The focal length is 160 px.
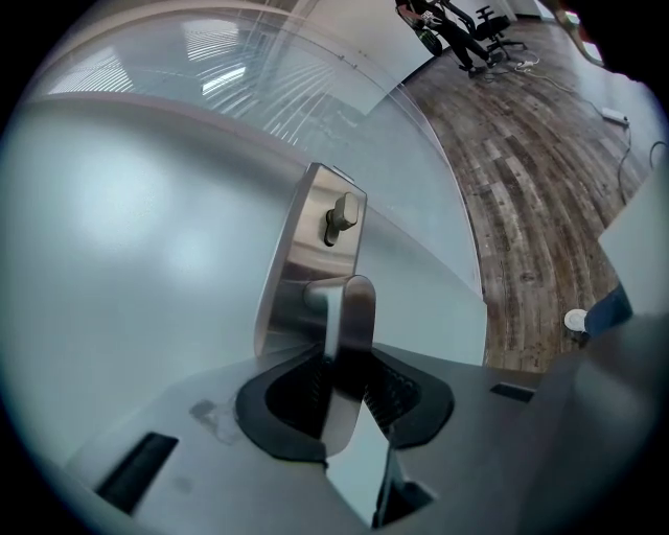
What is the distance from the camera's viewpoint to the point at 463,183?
95.6 centimetres

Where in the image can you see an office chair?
(476, 30)

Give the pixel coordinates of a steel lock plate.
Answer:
(314, 262)

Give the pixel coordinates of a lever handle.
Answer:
[349,324]

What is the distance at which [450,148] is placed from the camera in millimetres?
1107
